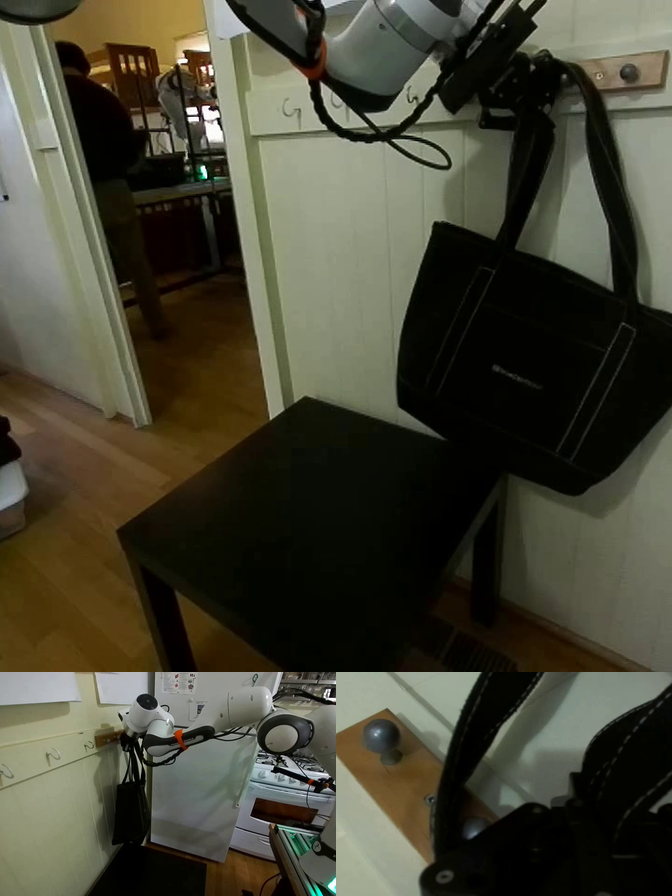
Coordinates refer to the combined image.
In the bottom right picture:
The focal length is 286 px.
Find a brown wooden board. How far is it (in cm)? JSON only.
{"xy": [400, 786], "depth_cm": 17.0}
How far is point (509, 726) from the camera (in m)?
0.247
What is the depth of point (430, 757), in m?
0.185
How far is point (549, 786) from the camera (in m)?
0.223
